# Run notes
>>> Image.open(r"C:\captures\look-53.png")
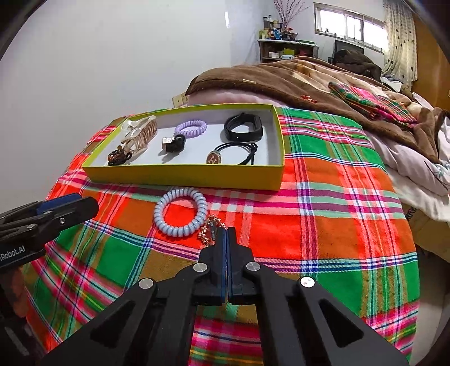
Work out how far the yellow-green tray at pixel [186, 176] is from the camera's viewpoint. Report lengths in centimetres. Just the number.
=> 17
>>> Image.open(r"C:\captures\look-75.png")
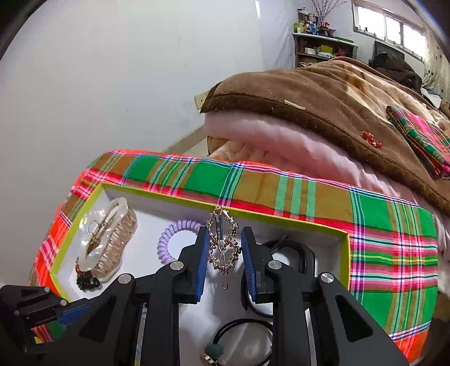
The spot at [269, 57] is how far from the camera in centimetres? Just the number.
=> 123
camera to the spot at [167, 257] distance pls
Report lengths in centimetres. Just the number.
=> 14
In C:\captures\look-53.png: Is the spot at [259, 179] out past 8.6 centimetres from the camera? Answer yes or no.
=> yes
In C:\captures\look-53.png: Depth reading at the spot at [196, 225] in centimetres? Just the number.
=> 15
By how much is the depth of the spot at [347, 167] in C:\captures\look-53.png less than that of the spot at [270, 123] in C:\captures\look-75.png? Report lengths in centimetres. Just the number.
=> 10
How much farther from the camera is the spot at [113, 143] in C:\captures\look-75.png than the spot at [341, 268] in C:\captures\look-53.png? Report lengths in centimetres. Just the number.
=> 64
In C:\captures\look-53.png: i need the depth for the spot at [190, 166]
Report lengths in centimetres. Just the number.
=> 16
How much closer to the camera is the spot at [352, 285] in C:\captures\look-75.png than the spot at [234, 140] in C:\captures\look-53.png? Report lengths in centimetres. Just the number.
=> 13
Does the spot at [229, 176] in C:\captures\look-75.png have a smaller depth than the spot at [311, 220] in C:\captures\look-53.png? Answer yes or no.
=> no
